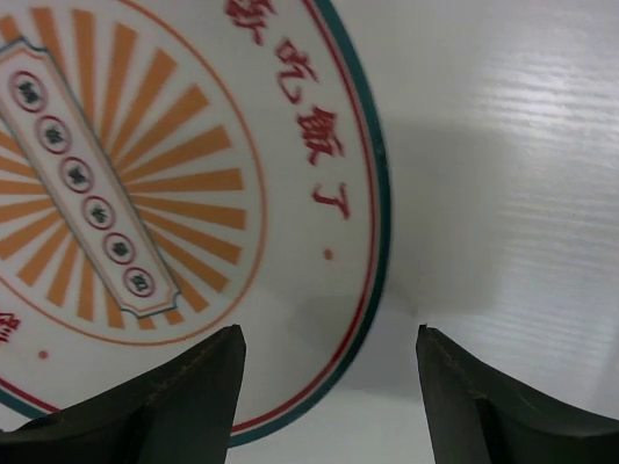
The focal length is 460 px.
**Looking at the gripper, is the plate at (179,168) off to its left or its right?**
left

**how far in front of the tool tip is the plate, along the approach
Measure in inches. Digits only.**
1.6

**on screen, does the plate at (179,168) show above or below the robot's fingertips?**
above

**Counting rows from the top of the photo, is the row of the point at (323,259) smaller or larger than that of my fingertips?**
smaller

